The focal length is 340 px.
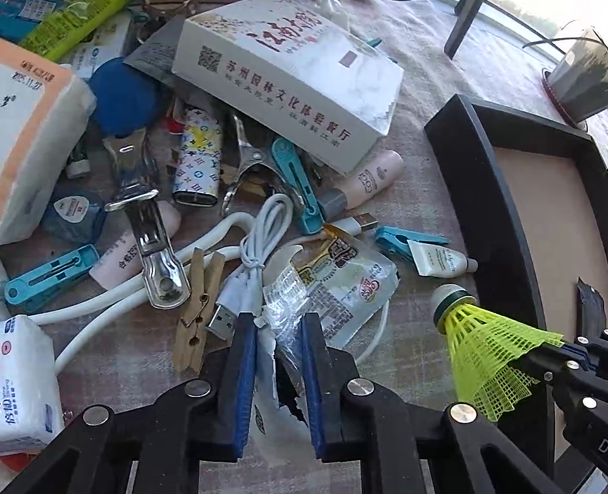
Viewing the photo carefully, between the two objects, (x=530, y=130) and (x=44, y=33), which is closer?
(x=44, y=33)

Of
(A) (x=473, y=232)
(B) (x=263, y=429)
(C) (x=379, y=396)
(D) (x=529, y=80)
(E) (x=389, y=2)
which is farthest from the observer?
(D) (x=529, y=80)

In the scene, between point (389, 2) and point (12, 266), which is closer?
point (12, 266)

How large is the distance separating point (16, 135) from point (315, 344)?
0.477 ft

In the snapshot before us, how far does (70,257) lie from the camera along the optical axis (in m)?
0.137

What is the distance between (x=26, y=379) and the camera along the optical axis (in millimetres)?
87

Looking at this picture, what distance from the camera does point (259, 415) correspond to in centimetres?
10.7

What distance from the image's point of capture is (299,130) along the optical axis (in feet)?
0.539

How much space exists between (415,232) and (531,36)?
0.612m

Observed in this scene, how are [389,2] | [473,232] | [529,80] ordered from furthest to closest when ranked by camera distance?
1. [529,80]
2. [389,2]
3. [473,232]

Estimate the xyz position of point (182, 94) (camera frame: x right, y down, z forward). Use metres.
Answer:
(-0.071, -0.091, 0.176)

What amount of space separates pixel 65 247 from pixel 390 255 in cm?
19.4

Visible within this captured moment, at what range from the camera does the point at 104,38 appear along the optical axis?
0.532ft

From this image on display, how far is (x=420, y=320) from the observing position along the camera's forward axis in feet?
0.667

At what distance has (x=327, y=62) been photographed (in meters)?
0.165

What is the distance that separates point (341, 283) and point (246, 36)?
14.1 centimetres

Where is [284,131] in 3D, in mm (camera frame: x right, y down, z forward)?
(-10, -60, 168)

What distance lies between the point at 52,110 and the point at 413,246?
8.01 inches

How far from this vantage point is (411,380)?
190 millimetres

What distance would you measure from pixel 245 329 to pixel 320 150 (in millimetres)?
103

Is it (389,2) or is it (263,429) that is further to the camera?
(389,2)

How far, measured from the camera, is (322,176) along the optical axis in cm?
19.4

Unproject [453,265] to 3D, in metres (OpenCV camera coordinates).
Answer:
(0.099, 0.013, 0.205)
